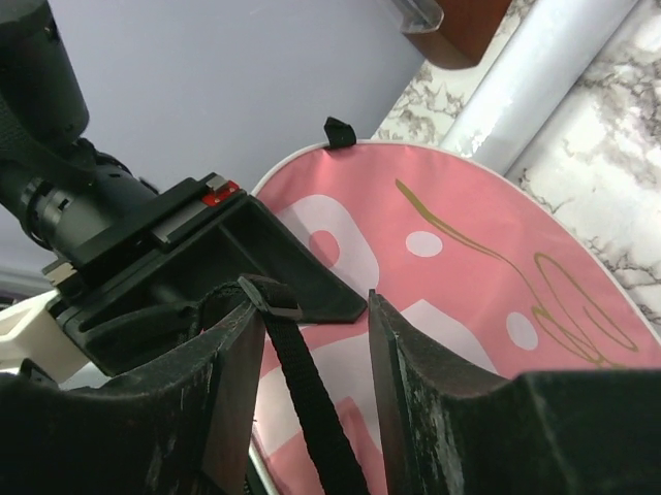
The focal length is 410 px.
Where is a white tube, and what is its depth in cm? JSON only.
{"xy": [556, 41], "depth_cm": 31.9}
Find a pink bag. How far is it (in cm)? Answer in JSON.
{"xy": [409, 222], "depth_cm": 23.2}
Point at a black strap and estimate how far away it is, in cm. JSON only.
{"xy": [328, 448], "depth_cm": 13.4}
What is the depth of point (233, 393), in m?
0.10
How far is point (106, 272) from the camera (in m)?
0.17
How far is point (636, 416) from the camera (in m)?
0.03
